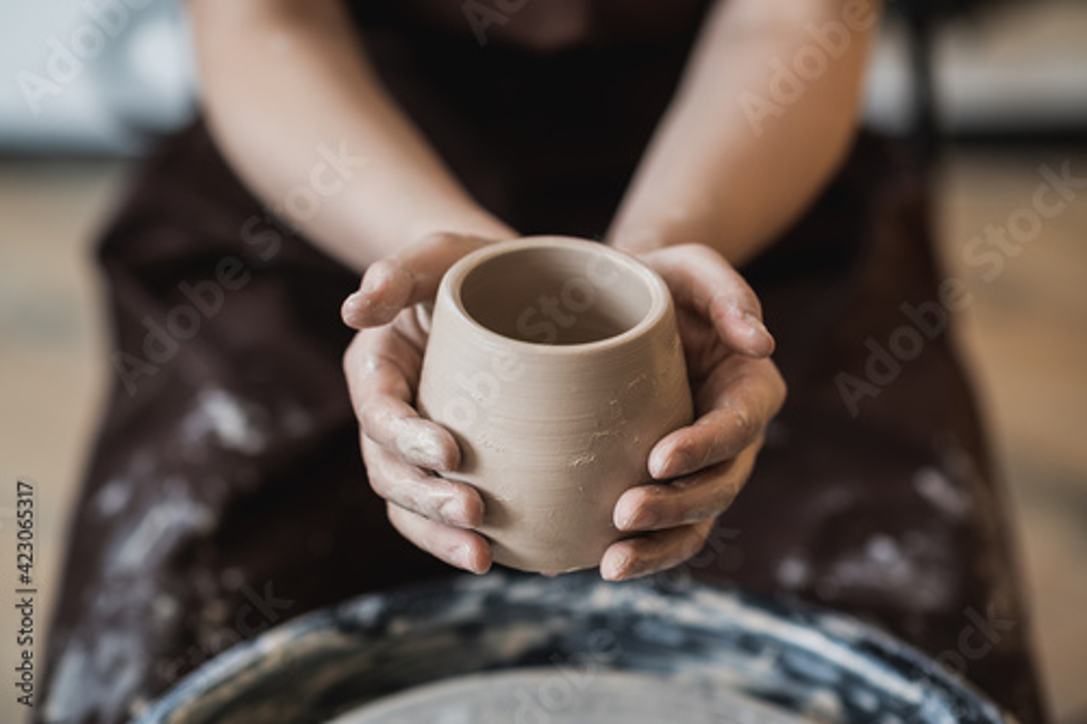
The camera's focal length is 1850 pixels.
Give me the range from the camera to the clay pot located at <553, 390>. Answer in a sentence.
In this image, the depth of the clay pot located at <553, 390> is roughly 59.8 centimetres.
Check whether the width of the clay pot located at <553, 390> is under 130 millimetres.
Yes
